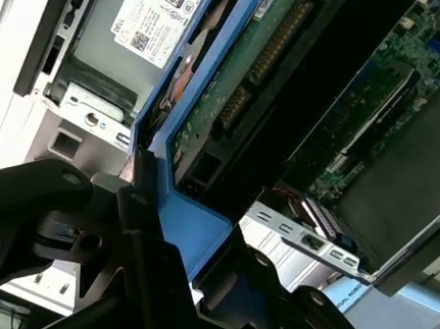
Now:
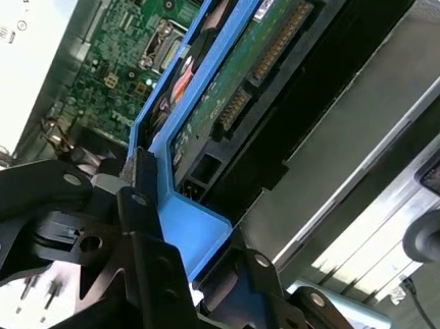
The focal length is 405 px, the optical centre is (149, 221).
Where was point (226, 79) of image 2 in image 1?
moved
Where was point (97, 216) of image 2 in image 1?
on the gripper
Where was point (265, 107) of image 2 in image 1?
moved
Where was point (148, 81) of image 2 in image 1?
hidden
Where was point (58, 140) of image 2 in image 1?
hidden
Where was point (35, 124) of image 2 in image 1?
hidden
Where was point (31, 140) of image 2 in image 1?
hidden
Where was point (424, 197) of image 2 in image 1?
out of view
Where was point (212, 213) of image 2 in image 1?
moved
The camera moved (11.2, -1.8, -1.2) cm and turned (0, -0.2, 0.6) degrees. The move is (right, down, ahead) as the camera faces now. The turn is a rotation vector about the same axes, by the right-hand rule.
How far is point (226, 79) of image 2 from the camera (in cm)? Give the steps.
Same point in image 1: it moved, so can't triangulate
Depth ≈ 13.3 cm
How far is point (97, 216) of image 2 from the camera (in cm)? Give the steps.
Same point in image 1: it moves with the camera, so can't triangulate
Depth ≈ 10.9 cm
